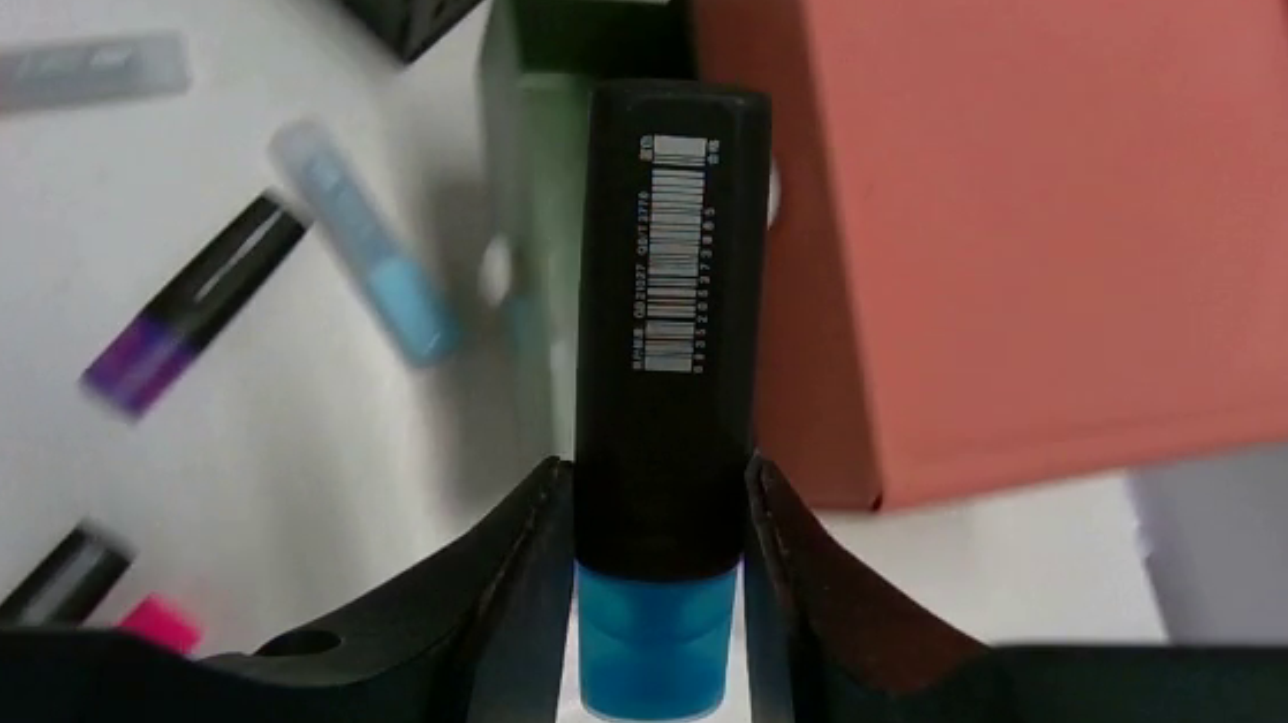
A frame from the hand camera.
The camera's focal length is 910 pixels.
Input: narrower than 1 cm, the blue-capped marker near x=680, y=150?
Output: No
Input: Which object, the pale blue pen near x=413, y=311 or the blue cap near x=655, y=638, has more distance to the camera?
Output: The pale blue pen
Input: Along its longest axis, how long is the blue-capped marker near x=680, y=150? Measure in centimetres.
Output: About 9.4 cm
Input: How far back from the lens is the blue-capped marker near x=680, y=150? Measure in centimetres.
Output: About 11.7 cm
